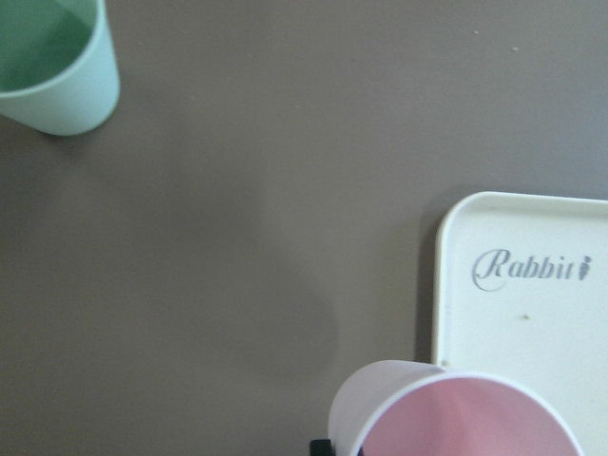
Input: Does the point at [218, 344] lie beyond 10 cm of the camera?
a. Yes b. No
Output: a. Yes
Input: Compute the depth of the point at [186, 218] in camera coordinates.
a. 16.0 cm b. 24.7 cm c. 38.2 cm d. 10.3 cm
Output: b. 24.7 cm
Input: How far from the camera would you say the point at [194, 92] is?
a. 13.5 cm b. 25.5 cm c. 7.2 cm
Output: b. 25.5 cm
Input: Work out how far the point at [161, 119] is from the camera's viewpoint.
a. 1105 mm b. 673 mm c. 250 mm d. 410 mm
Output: c. 250 mm
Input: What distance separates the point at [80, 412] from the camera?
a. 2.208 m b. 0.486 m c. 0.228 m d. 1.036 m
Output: c. 0.228 m
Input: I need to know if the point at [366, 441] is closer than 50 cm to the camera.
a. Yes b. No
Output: a. Yes
